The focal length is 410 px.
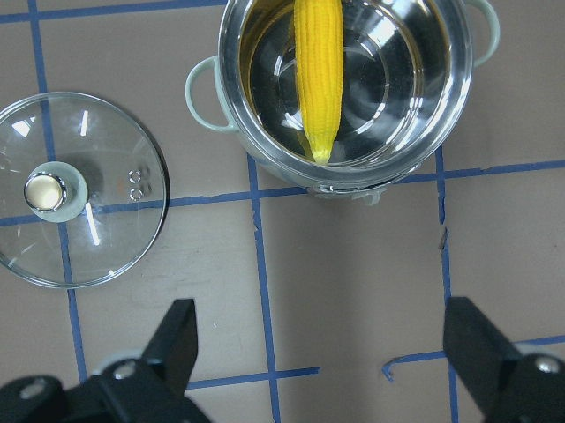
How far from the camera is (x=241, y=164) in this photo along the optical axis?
52.0 cm

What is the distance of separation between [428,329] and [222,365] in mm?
277

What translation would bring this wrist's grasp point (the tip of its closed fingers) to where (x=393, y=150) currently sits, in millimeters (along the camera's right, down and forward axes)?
(97, -101, 273)

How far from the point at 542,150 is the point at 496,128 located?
0.228 feet

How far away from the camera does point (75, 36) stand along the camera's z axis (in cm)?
49.7

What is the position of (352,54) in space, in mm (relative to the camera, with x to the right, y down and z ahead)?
(72, -178, 471)

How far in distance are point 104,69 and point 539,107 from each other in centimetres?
55.4

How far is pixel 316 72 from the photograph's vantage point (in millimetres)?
422

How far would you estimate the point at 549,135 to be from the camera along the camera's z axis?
54.0 centimetres

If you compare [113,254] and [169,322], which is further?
[113,254]

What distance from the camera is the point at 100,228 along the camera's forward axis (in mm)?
515

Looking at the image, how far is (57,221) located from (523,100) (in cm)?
59.6

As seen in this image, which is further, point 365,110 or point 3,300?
point 3,300

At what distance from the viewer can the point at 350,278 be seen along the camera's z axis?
53.9 centimetres

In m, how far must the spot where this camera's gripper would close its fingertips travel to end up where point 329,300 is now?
0.391

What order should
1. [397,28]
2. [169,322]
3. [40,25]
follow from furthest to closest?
[40,25] > [397,28] > [169,322]

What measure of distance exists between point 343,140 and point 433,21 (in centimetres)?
15.1

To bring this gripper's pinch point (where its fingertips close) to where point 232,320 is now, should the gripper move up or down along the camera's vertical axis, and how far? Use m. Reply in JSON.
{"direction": "down", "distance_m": 0.105}

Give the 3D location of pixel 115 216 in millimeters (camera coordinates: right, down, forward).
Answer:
(-218, 8, 515)

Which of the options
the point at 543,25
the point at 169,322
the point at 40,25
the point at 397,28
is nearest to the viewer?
the point at 169,322

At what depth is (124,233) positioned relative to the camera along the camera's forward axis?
517 mm

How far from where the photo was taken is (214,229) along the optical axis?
524 millimetres

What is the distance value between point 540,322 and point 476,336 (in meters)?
0.538

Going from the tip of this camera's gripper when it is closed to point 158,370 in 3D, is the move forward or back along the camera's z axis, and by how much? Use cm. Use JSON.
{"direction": "back", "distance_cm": 5.1}

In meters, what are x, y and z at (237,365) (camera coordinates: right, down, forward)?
(-0.069, 0.203, 0.539)

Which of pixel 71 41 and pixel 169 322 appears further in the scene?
pixel 71 41

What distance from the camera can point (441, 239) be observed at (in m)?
0.542
